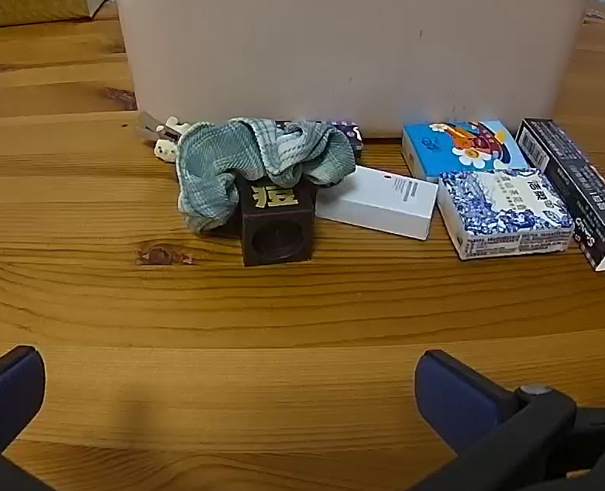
What is the direct line distance between the green scrunchie at (253, 167) and the white box at (381, 201)? Tell me briefly.
Answer: Straight line: 73 millimetres.
Kindly provide the distance between the wooden table at (75, 314) and the dark wooden block at (276, 224). Tell me briefly.
Answer: 101 millimetres or so.
The blue-white patterned box at (501, 214) — depth? Answer in a sentence.
Answer: It's about 276 millimetres away.
Which is further into the scene, the blue cartoon packet at (459, 146) or the dark wooden block at (276, 224)? Answer in a sentence.
Answer: That's the blue cartoon packet.
